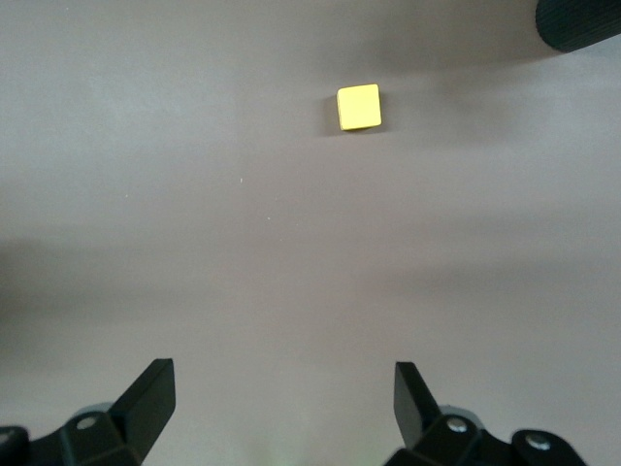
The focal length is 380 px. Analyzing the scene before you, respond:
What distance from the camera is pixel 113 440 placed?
0.325 ft

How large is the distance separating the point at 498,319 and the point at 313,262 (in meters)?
0.301

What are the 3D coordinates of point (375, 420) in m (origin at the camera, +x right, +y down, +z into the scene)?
(0.106, 0.314, 0.629)

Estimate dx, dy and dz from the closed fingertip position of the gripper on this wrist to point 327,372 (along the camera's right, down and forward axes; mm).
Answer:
(34, 165, 446)

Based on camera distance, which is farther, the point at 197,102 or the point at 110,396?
the point at 110,396

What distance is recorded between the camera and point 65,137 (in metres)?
0.535

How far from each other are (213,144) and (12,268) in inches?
15.04

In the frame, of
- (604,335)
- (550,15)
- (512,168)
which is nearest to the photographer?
(550,15)

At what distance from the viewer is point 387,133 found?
1.716 feet

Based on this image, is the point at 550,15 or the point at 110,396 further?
the point at 110,396

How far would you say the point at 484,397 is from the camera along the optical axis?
24.08 inches

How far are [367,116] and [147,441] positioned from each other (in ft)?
1.394

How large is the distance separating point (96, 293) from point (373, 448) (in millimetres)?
526

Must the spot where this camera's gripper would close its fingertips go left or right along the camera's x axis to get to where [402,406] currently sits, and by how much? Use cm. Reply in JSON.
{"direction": "right", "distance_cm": 4.4}

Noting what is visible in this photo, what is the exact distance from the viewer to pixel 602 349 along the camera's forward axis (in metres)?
0.586

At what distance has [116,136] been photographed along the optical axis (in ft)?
1.750

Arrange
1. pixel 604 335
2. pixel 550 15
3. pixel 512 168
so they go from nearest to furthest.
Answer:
pixel 550 15
pixel 512 168
pixel 604 335

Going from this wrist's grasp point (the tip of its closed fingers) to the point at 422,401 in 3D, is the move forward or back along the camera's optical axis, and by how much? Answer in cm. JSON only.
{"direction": "back", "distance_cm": 4.7}

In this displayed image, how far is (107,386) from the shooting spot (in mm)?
629

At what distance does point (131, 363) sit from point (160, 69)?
46.2cm

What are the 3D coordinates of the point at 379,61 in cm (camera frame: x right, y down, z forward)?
(9.0, -23.2, 50.2)

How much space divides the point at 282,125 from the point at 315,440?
0.521 meters

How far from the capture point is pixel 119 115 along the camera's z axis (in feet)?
1.728

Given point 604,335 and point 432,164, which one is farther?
point 604,335

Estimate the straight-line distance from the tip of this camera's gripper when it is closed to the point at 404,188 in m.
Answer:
0.421

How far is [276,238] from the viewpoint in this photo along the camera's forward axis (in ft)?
1.842

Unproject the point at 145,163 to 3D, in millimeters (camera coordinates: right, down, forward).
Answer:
(-243, -103, 541)
